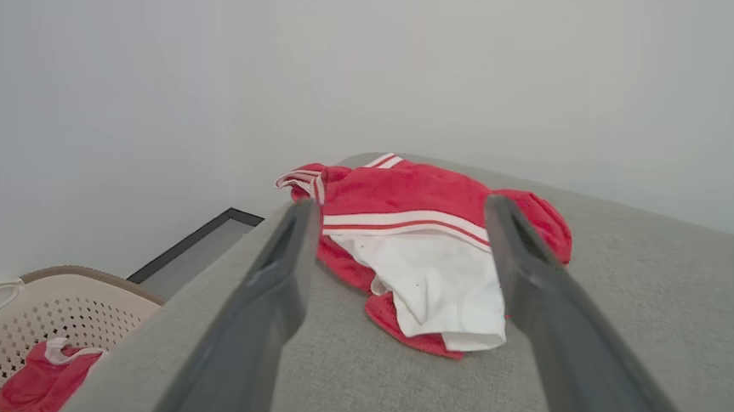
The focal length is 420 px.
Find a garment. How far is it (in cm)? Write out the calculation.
Position in the image: (403, 245)
Edges: (391, 333), (438, 167)
Apparent span = sqrt((438 - 391)^2 + (333 - 167)^2) = 173 px
True span: about 12.2 cm
Depth = focal length * true span / apparent span = 420 * 12.2 / 173 = 29.6 cm
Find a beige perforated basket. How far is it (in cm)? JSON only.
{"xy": [71, 301], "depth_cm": 59.2}
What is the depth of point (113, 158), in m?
0.654
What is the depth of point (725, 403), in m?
0.242
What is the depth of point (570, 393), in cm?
6.3
